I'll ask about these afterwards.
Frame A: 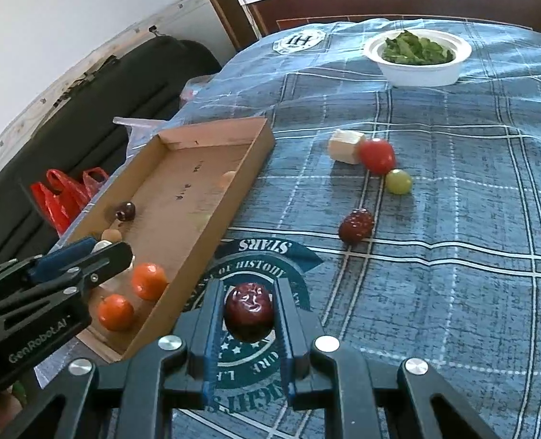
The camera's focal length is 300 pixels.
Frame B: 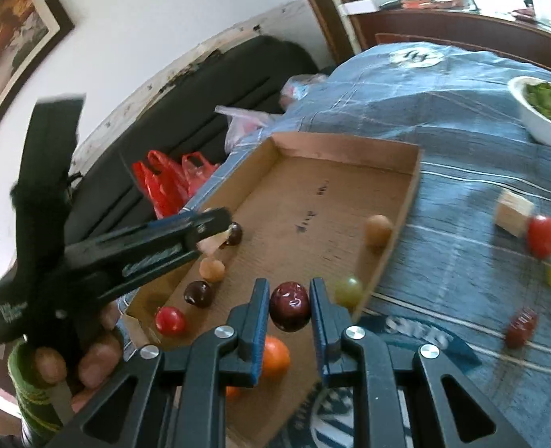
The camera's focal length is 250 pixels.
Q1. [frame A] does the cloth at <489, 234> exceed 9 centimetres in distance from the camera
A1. yes

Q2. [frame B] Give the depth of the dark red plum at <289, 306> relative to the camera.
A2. 10.0 centimetres

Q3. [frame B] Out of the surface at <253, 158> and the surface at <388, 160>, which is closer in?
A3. the surface at <388, 160>

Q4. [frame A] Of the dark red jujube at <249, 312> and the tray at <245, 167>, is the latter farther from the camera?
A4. yes

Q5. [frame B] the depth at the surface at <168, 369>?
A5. 6.0 centimetres

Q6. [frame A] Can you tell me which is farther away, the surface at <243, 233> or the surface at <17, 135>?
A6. the surface at <17, 135>

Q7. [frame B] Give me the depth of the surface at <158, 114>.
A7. 93.4 centimetres

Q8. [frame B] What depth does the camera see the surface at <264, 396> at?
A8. 15.1 centimetres

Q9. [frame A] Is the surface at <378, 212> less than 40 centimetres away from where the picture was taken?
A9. yes

